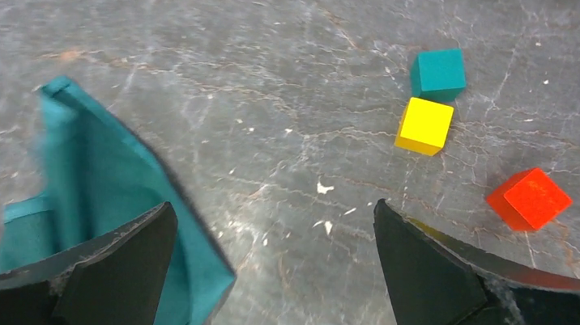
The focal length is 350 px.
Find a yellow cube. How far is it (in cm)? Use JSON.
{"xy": [424, 124], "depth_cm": 20.1}
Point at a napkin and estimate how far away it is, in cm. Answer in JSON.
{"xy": [91, 186], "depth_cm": 25.4}
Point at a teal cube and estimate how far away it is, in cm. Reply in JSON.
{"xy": [437, 73], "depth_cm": 20.5}
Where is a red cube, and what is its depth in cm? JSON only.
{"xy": [529, 198], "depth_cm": 18.6}
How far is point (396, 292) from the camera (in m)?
0.122
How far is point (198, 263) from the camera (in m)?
0.230
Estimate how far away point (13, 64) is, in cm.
28.9
